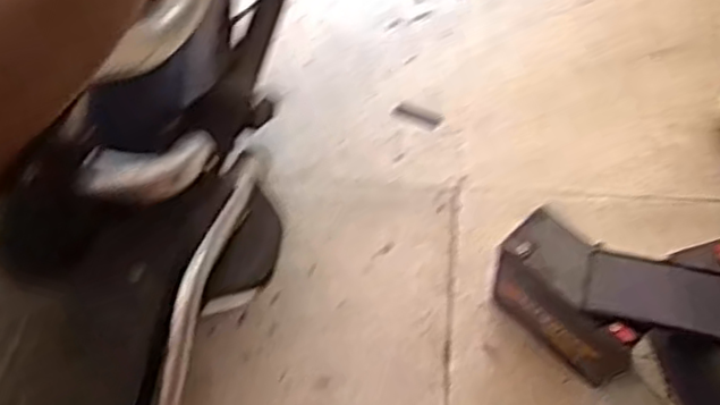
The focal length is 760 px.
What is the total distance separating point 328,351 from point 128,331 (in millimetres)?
335

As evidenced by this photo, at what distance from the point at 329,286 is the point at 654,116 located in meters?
0.55

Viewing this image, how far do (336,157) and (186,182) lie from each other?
0.38m

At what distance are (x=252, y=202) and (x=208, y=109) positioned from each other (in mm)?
118

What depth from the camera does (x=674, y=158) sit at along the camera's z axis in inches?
42.33

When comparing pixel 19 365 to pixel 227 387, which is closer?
pixel 19 365

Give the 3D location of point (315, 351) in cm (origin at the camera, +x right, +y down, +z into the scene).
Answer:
(-5.5, 19.1, 97.0)

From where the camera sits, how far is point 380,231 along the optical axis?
102.9 centimetres

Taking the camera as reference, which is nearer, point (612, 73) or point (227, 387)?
point (227, 387)

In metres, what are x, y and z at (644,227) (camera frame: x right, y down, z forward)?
(0.391, 0.034, 1.005)

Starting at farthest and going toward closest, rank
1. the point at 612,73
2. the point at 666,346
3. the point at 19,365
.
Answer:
1. the point at 612,73
2. the point at 666,346
3. the point at 19,365

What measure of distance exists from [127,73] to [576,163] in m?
0.70

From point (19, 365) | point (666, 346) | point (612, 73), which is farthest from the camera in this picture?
point (612, 73)

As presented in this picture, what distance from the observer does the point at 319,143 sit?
3.600 ft

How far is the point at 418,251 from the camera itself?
102.2cm

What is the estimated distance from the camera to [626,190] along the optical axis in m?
1.05

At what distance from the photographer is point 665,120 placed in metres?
1.11

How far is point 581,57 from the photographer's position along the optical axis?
1.14 m

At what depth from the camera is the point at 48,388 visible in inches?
25.92

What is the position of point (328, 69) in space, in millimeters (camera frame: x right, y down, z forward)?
(-46, -201, 1179)

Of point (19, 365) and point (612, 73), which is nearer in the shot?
point (19, 365)

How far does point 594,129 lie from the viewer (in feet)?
3.62

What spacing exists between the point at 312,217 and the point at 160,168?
34.4cm
